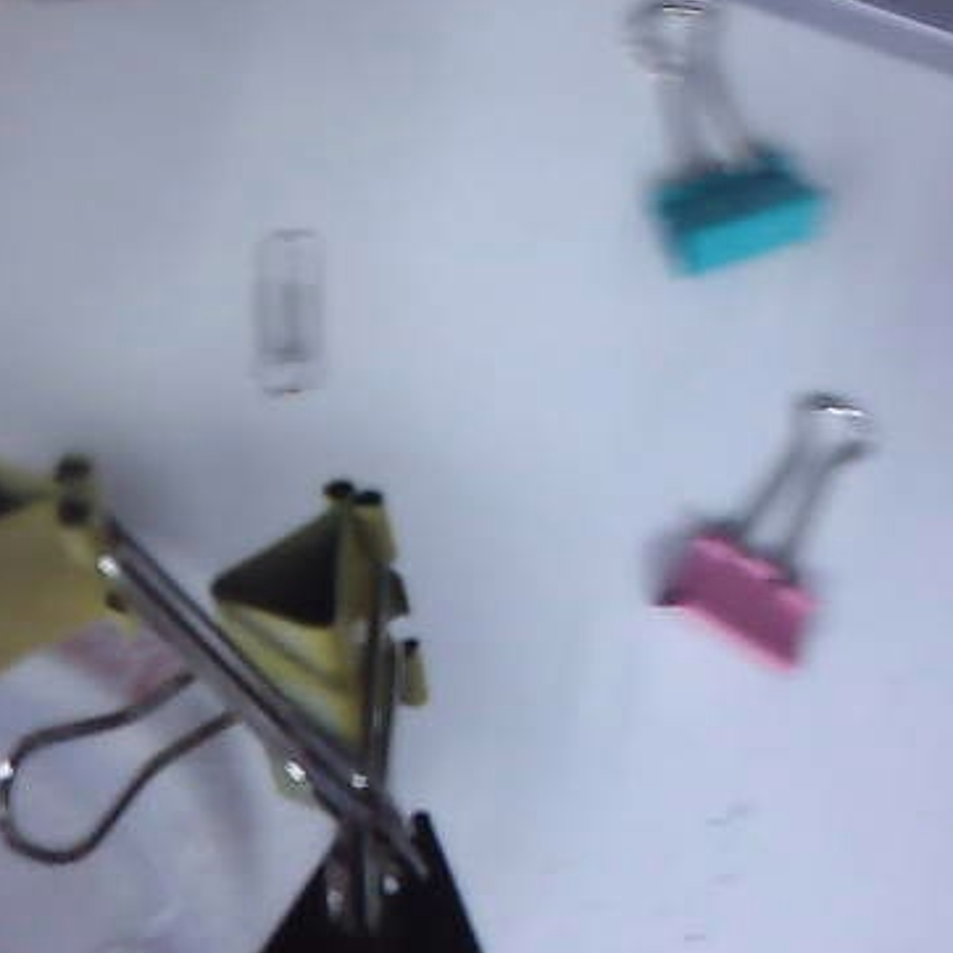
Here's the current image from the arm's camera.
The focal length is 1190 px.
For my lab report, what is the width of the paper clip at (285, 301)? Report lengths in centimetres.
1.2
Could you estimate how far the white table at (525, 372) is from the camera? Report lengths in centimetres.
21.5
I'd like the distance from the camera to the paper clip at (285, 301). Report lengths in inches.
8.2
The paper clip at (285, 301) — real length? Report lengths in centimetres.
2.8
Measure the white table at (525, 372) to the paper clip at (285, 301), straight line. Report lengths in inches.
1.7
